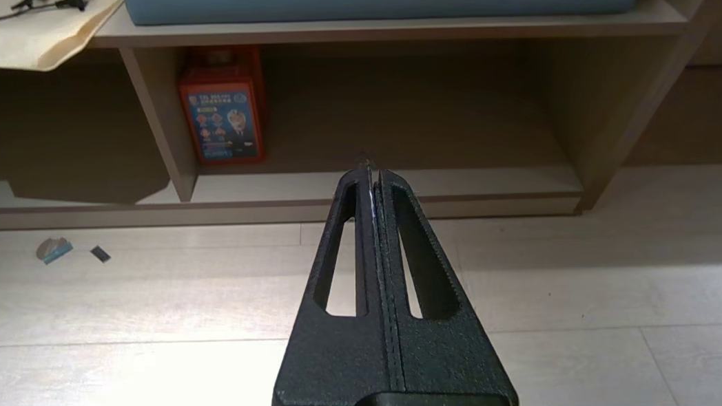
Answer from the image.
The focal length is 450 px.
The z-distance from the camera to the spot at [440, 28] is 62.7 centimetres.
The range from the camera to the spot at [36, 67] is 54.9 centimetres.
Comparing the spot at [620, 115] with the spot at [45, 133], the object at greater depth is the spot at [45, 133].
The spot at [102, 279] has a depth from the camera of 81.9 centimetres.
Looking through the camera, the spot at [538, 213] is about 95.1 centimetres away.
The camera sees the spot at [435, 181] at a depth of 91.3 centimetres.
